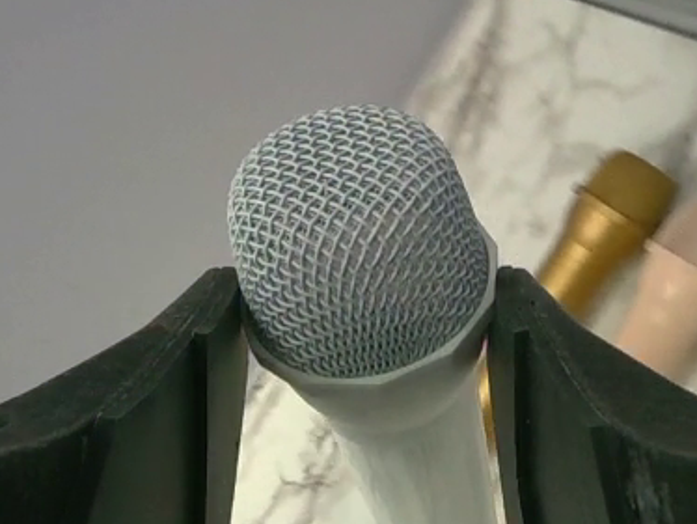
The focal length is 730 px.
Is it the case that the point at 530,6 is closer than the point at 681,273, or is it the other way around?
the point at 681,273

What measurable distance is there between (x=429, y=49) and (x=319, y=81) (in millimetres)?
97

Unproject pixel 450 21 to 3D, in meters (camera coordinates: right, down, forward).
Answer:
(0.080, -0.189, 0.557)

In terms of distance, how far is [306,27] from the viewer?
1.652 feet

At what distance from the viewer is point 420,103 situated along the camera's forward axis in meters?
0.561

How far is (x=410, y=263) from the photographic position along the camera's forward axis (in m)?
0.116

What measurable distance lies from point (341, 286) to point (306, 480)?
18.05 inches

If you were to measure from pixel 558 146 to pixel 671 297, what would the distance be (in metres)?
0.152

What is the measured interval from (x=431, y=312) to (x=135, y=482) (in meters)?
0.052

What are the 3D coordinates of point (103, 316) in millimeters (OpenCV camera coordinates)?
(-175, 37, 544)

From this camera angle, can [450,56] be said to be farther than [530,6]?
Yes

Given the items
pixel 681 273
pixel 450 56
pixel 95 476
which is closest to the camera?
pixel 95 476

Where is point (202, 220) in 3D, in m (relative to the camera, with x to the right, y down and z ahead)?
(-0.106, -0.031, 0.543)

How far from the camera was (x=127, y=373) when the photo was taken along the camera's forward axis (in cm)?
9.6

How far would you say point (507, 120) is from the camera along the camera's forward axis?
0.492 metres

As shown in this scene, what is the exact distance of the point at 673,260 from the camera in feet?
1.089

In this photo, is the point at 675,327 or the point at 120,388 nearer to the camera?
the point at 120,388

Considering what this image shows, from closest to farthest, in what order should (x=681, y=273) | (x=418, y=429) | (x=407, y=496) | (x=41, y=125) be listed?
(x=418, y=429)
(x=407, y=496)
(x=681, y=273)
(x=41, y=125)

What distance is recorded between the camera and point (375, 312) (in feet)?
0.388

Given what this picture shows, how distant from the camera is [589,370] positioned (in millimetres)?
91

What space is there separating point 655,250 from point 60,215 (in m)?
0.366

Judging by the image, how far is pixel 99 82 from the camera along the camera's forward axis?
0.457 m

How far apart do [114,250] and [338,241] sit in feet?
1.433
